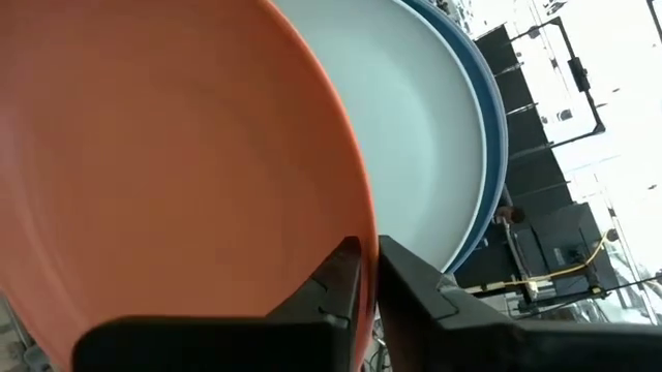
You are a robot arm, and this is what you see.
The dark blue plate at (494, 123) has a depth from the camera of 25 cm.
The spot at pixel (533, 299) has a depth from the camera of 230 cm.
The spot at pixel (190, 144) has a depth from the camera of 13 cm.
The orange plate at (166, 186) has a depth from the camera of 14 cm.
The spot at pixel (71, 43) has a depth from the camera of 12 cm.
